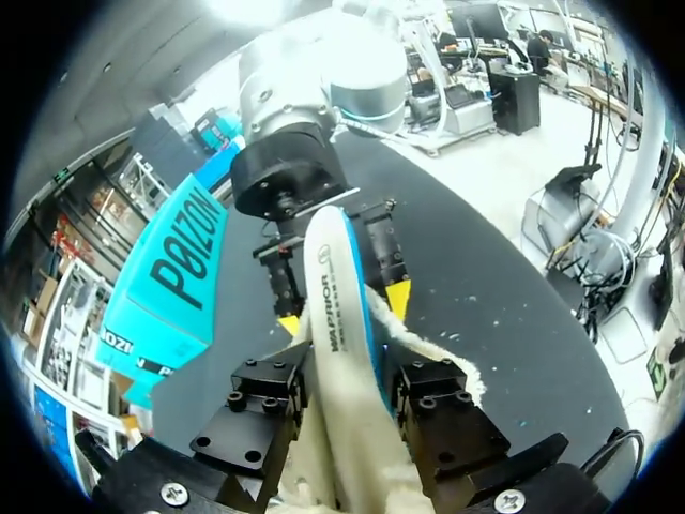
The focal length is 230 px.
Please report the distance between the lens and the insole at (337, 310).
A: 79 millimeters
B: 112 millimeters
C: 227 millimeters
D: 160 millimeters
B: 112 millimeters
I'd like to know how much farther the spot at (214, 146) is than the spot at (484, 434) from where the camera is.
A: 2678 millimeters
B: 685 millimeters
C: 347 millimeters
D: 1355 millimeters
D: 1355 millimeters
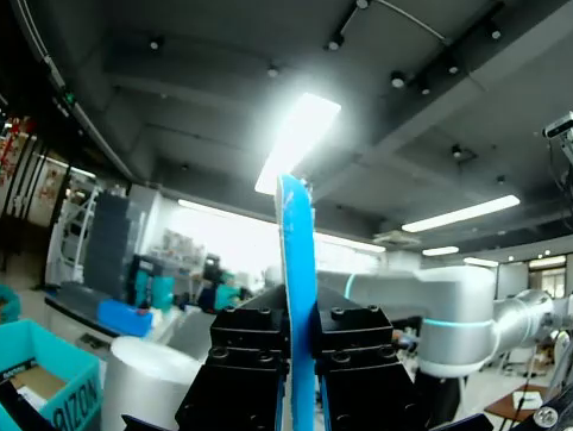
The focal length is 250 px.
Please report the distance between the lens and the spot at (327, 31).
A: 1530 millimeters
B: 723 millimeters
A: 1530 millimeters
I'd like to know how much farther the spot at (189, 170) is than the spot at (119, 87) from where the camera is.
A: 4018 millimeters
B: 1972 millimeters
B: 1972 millimeters
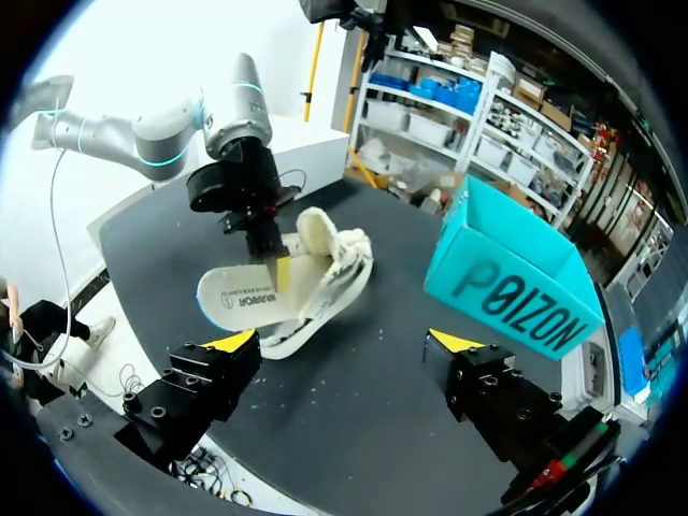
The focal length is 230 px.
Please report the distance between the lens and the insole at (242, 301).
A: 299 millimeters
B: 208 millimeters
B: 208 millimeters
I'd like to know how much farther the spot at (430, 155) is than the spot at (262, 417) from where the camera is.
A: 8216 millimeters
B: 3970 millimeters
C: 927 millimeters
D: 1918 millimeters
D: 1918 millimeters
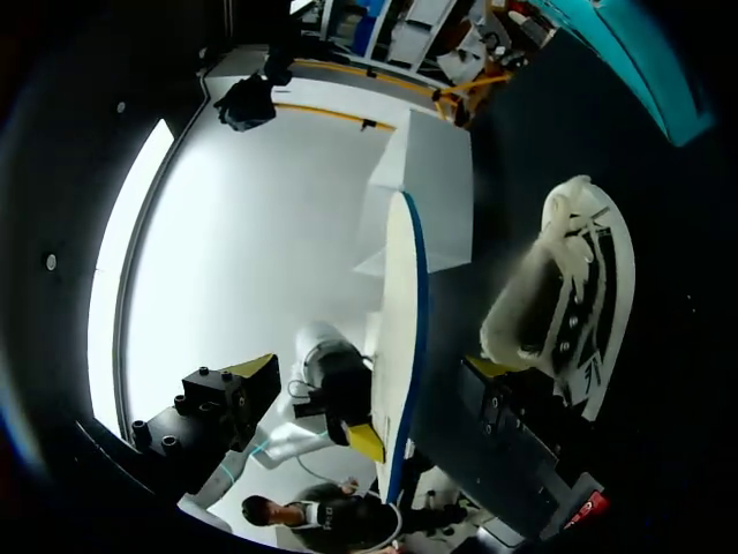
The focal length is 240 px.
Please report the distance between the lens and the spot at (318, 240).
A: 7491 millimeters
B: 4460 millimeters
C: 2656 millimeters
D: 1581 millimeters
D: 1581 millimeters
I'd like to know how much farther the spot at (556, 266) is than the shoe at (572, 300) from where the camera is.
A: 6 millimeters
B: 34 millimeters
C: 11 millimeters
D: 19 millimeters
B: 34 millimeters
